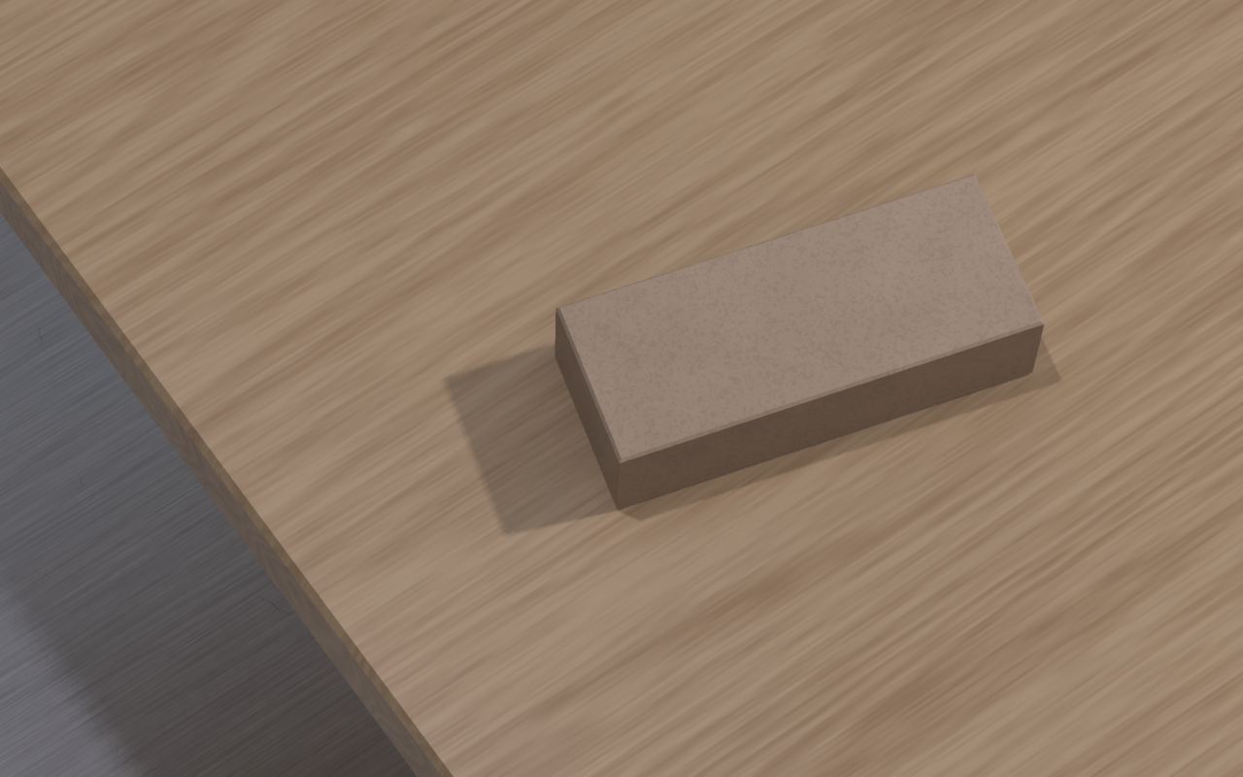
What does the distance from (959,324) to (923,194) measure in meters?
0.040

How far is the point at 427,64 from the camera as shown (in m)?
1.200

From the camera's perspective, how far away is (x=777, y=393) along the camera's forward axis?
3.687ft

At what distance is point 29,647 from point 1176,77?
2.864 ft

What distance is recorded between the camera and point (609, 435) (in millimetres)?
1118

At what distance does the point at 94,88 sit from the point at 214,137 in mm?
37

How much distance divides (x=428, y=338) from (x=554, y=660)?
0.327 ft

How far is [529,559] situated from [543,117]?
0.134 metres

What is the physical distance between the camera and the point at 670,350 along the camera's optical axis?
112.9 centimetres

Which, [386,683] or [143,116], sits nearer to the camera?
[386,683]

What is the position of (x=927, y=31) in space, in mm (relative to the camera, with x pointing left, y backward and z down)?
(-86, -1208, -100)

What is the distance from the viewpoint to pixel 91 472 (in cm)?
197.9

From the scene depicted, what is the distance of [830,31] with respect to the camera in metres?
1.208

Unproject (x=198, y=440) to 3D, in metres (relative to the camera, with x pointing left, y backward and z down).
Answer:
(0.113, -1.149, 0.014)

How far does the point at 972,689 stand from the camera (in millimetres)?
1121

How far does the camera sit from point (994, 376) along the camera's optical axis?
1.154m

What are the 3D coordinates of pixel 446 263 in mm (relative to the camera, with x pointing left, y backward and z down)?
(48, -1173, -34)

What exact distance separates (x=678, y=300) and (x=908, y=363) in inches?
2.47

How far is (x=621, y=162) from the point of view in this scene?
118.8 centimetres
